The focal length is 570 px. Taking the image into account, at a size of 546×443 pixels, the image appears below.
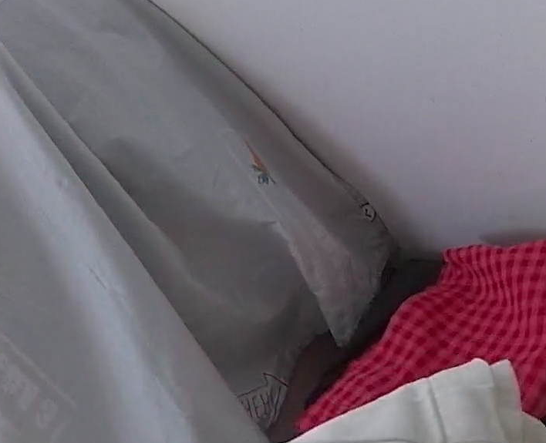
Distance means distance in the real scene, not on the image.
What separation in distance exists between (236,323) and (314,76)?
0.865ft

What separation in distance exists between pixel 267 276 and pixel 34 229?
23.9 centimetres

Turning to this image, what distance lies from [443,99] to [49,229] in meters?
0.367

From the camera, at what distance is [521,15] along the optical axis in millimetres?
385

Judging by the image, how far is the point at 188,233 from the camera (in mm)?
541

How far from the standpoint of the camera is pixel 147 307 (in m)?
0.478

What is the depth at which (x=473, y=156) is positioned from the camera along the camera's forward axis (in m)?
0.527

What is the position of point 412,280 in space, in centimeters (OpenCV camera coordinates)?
(14.8, 5.9, 59.4)

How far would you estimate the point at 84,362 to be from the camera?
470 millimetres

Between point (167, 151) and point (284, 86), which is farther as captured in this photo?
point (284, 86)

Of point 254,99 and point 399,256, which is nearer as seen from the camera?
point 254,99

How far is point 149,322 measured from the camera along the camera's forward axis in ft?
1.561

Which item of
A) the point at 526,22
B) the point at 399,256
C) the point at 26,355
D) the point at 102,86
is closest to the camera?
the point at 526,22

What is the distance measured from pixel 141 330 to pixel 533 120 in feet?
1.256

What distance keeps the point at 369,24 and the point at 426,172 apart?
0.582 feet

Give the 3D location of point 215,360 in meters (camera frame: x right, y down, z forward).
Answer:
(-0.059, 0.142, 0.575)

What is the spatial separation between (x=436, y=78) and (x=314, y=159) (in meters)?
0.195

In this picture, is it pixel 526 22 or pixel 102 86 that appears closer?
pixel 526 22

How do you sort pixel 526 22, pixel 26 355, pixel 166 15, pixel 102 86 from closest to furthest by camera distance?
pixel 526 22 < pixel 26 355 < pixel 102 86 < pixel 166 15

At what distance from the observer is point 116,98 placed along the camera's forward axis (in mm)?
524

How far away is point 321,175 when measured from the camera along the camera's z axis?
2.097 ft

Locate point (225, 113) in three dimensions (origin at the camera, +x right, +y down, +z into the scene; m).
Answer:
(-0.046, -0.110, 0.573)

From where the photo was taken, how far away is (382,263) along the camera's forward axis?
26.08 inches
